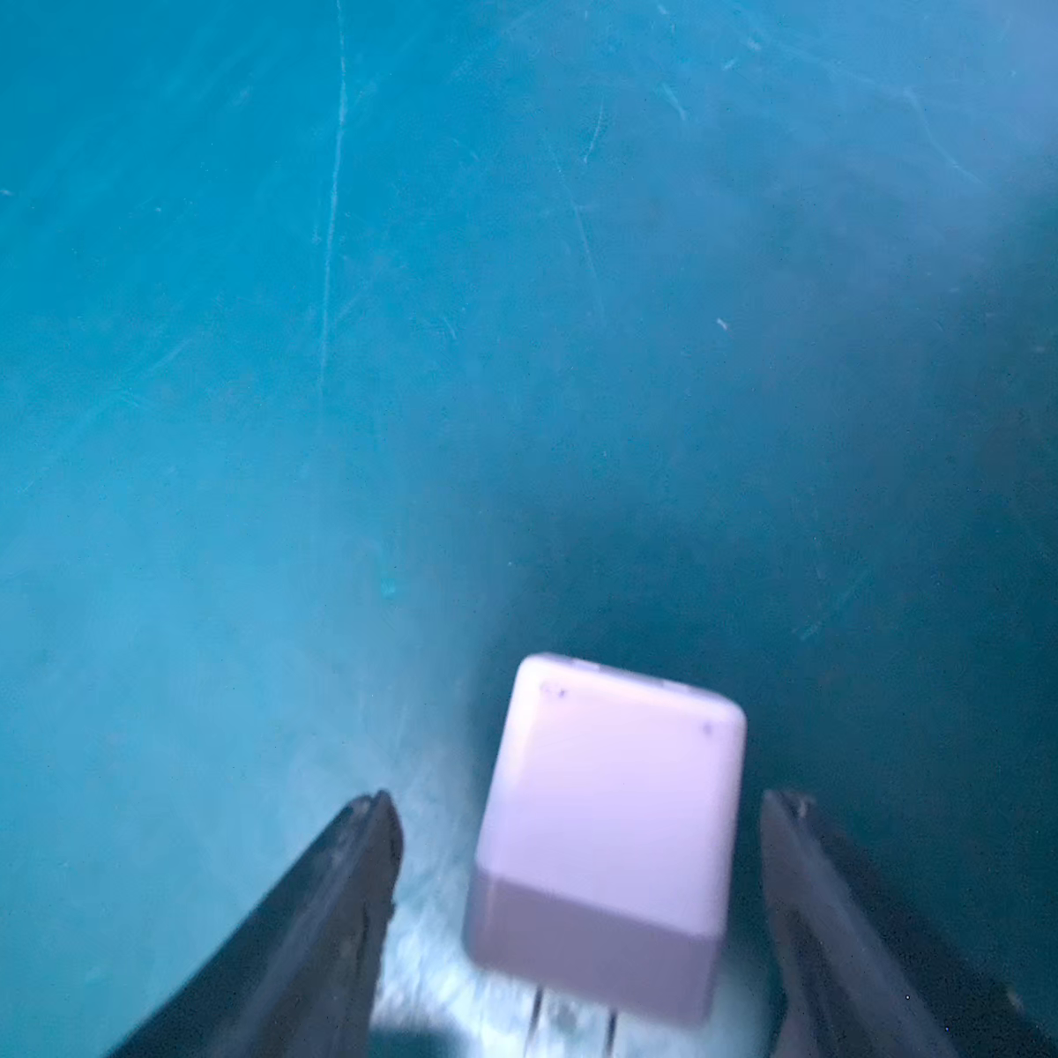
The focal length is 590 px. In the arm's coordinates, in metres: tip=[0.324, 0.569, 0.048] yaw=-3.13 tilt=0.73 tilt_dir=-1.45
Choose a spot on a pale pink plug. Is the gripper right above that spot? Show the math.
Pale pink plug: at (611, 825)
Spot straight below the gripper: (590, 860)
Gap right in the picture ≈ 0.003 m
Gap up in the picture ≈ 0.006 m
Picture right, in the arm's axes = (cos(yaw), sin(yaw)) = (cos(-3.13), sin(-3.13)) = (-1.000, -0.012)
Picture up, in the arm's axes = (-sin(yaw), cos(yaw)) = (0.012, -1.000)
Move = gap right × picture right + gap up × picture up = 0.003 × (-1.000, -0.012) + 0.006 × (0.012, -1.000) = (-0.003, -0.006) m
Goal = tip + move = (0.324, 0.569) + (-0.003, -0.006) = (0.321, 0.563) m
Length of the move = √((-0.003)² + (-0.006)²) = 0.007 m
Lined up (within 0.02 m)? 0.007 < 0.02, so yes
